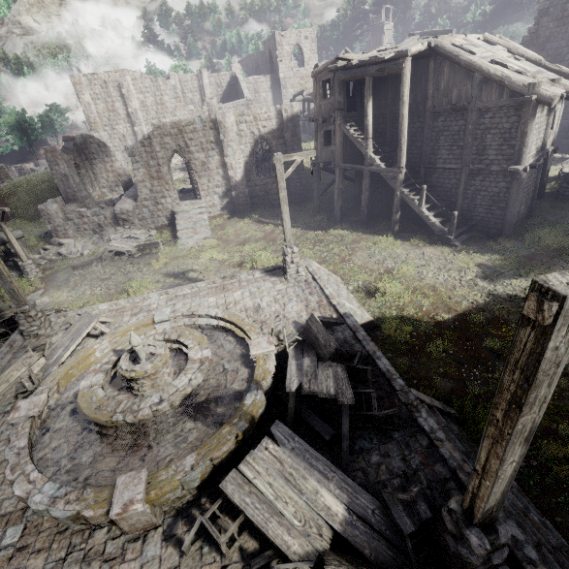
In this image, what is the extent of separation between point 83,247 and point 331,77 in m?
21.1

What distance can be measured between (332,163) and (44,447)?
20293 mm

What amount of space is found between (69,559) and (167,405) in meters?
2.77

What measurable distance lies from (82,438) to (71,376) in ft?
8.13

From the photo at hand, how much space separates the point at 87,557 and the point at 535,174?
22718 mm

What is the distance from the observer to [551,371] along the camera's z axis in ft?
8.61

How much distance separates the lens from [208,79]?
46.3 m

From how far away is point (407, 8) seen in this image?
5855 cm

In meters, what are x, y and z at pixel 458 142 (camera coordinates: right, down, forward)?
(9.37, -7.64, 16.73)

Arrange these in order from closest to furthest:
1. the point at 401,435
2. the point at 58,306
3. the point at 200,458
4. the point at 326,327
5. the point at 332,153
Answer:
1. the point at 200,458
2. the point at 401,435
3. the point at 326,327
4. the point at 58,306
5. the point at 332,153

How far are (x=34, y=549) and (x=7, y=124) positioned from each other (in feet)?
279

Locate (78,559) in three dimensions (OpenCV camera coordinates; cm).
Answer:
(-354, 472, 532)

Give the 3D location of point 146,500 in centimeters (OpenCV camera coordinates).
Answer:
(-235, 369, 530)

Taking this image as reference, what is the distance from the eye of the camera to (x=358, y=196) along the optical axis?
76.3 ft

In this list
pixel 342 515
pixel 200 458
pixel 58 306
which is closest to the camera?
pixel 342 515

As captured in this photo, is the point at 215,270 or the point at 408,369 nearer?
the point at 408,369

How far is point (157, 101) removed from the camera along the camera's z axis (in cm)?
3834

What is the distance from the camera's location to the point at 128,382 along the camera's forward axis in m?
7.46

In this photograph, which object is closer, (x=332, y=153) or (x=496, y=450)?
(x=496, y=450)

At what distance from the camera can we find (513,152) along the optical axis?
14994 mm

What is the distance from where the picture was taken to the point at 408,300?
42.3 ft

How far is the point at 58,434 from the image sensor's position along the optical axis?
699cm

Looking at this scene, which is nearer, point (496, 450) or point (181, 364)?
point (496, 450)
